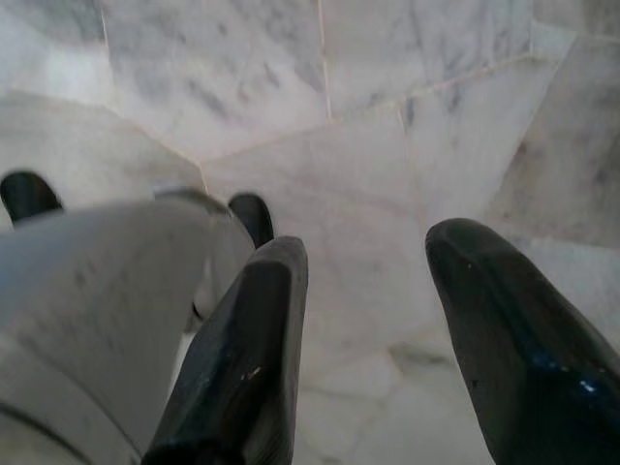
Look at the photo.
| range the surface at [386, 339] to the surface at [370, 376] (cm) | 7 |
| more remote of the surface at [370, 376] and the surface at [305, 66] | surface at [370, 376] |
| dist the surface at [370, 295] to the surface at [305, 66] (cm) | 38 |
| 3D distance between the surface at [544, 105] and the surface at [387, 244] (cm) | 33 |
| distance from camera to the surface at [107, 64] (cm) | 57 |
| camera depth of the surface at [370, 295] (cm) | 64 |
